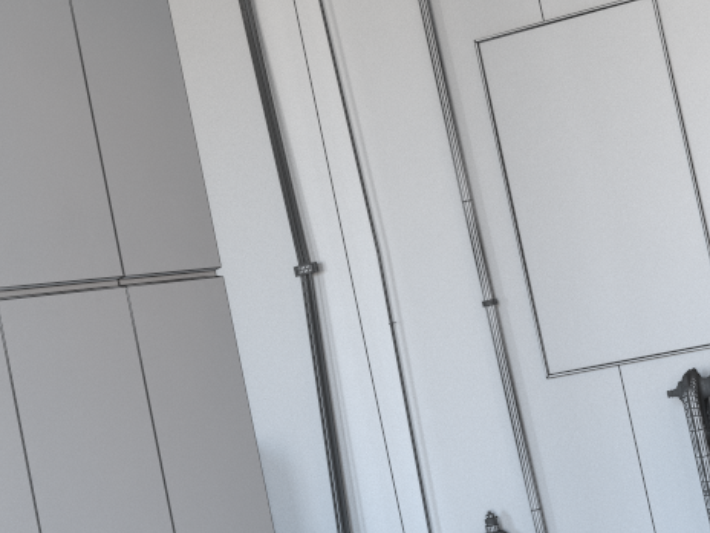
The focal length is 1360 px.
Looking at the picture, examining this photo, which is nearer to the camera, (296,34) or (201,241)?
(201,241)

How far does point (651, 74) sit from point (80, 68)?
2360mm

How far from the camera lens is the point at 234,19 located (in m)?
5.62

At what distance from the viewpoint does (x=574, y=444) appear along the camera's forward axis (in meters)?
5.15

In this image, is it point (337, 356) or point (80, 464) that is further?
point (337, 356)

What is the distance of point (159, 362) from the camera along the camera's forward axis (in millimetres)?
3503

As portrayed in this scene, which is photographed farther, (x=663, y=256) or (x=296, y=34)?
(x=296, y=34)

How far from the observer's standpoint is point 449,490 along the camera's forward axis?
535 centimetres

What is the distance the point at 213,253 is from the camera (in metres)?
3.87

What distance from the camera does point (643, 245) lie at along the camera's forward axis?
501cm

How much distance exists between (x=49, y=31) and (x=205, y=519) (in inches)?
50.7

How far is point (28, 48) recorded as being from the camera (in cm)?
325

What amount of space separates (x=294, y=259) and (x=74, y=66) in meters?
2.24

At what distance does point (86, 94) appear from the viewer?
11.3 ft

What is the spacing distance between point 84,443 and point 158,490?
1.00ft

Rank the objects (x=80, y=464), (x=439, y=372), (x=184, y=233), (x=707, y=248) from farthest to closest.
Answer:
(x=439, y=372), (x=707, y=248), (x=184, y=233), (x=80, y=464)

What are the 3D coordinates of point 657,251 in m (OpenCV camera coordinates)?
(1.13, -0.05, 4.99)

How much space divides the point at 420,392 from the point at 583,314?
74 cm

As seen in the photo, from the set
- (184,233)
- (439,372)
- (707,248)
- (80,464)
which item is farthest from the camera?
(439,372)

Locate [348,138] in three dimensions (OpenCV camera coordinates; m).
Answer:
(-0.03, -0.51, 5.45)

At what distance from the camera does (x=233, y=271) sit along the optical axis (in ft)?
18.6

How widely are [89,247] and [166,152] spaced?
0.52 meters

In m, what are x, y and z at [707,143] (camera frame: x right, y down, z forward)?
(1.30, -0.45, 4.90)
